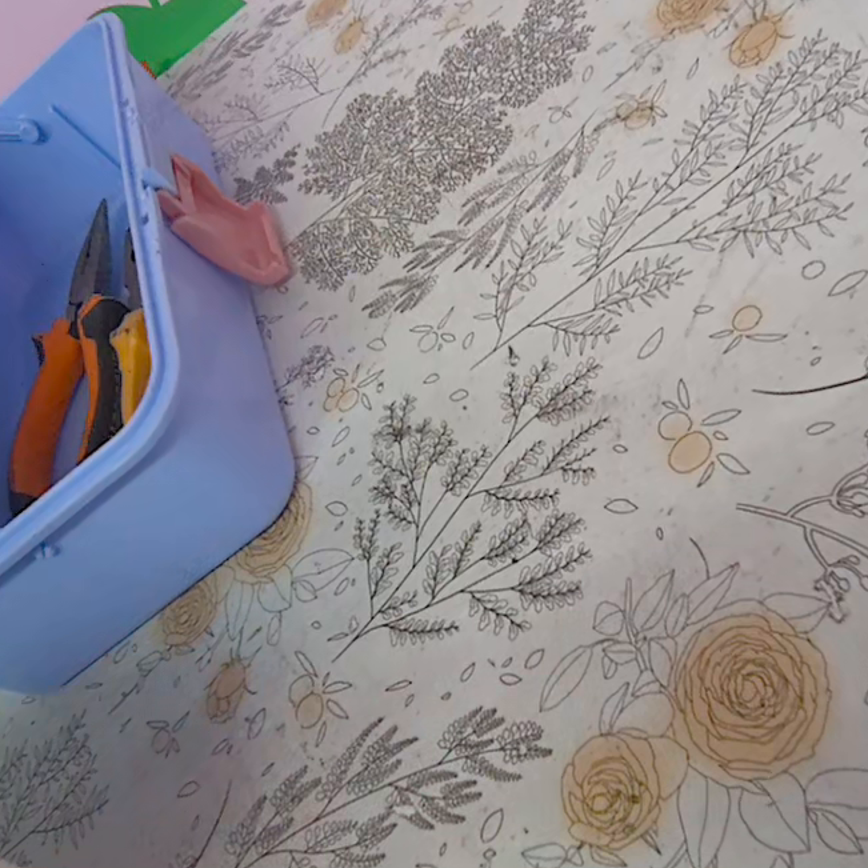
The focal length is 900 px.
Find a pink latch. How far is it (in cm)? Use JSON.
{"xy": [226, 234], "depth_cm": 38.2}
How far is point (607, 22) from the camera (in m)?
0.355
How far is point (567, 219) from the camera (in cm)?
31.9
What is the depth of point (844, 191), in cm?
26.8
